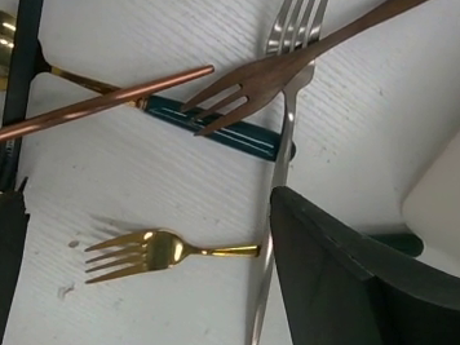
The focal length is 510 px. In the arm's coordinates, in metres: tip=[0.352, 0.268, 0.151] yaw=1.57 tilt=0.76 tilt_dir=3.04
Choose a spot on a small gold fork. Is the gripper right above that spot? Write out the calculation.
Small gold fork: at (150, 251)
Going straight down, the gripper lands at: (132, 143)
Error right in the image ~ 0.008 m
Error up in the image ~ -0.059 m
Image right, in the arm's axes = (cos(yaw), sin(yaw)) = (cos(1.57), sin(1.57)) = (0.001, 1.000)
Image up, in the arm's axes = (-sin(yaw), cos(yaw)) = (-1.000, 0.001)
Move = error right * image right + error up * image up = 0.008 * (0.001, 1.000) + (-0.059) * (-1.000, 0.001) = (0.059, 0.008) m
Goal = tip + move = (0.352, 0.268) + (0.059, 0.008) = (0.411, 0.276) m
Distance to move = sqrt(0.059**2 + 0.008**2) = 0.060 m
Lined up (within 0.02 m)? 0.060 >= 0.02, so no
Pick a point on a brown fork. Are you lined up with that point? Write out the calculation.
Brown fork: at (318, 53)
Going straight down, the gripper lands at: (132, 143)
Error right in the image ~ 0.095 m
Error up in the image ~ 0.047 m
Image right, in the arm's axes = (cos(yaw), sin(yaw)) = (cos(1.57), sin(1.57)) = (0.001, 1.000)
Image up, in the arm's axes = (-sin(yaw), cos(yaw)) = (-1.000, 0.001)
Move = error right * image right + error up * image up = 0.095 * (0.001, 1.000) + 0.047 * (-1.000, 0.001) = (-0.047, 0.095) m
Goal = tip + move = (0.352, 0.268) + (-0.047, 0.095) = (0.305, 0.363) m
Distance to move = sqrt((-0.047)**2 + 0.095**2) = 0.106 m
Lined up (within 0.02 m)? 0.106 >= 0.02, so no
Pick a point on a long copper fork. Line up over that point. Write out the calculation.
Long copper fork: at (40, 123)
Going straight down, the gripper lands at: (132, 143)
Error right in the image ~ -0.046 m
Error up in the image ~ 0.013 m
Image right, in the arm's axes = (cos(yaw), sin(yaw)) = (cos(1.57), sin(1.57)) = (0.001, 1.000)
Image up, in the arm's axes = (-sin(yaw), cos(yaw)) = (-1.000, 0.001)
Move = error right * image right + error up * image up = -0.046 * (0.001, 1.000) + 0.013 * (-1.000, 0.001) = (-0.013, -0.046) m
Goal = tip + move = (0.352, 0.268) + (-0.013, -0.046) = (0.339, 0.222) m
Distance to move = sqrt((-0.013)**2 + (-0.046)**2) = 0.048 m
Lined up already (within 0.02 m)? 0.048 >= 0.02, so no
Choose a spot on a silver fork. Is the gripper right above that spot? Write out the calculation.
Silver fork: at (287, 145)
Going straight down, the gripper lands at: (132, 143)
Error right in the image ~ 0.081 m
Error up in the image ~ -0.001 m
Image right, in the arm's axes = (cos(yaw), sin(yaw)) = (cos(1.57), sin(1.57)) = (0.001, 1.000)
Image up, in the arm's axes = (-sin(yaw), cos(yaw)) = (-1.000, 0.001)
Move = error right * image right + error up * image up = 0.081 * (0.001, 1.000) + (-0.001) * (-1.000, 0.001) = (0.001, 0.081) m
Goal = tip + move = (0.352, 0.268) + (0.001, 0.081) = (0.353, 0.349) m
Distance to move = sqrt(0.001**2 + 0.081**2) = 0.081 m
Lined up (within 0.02 m)? 0.081 >= 0.02, so no
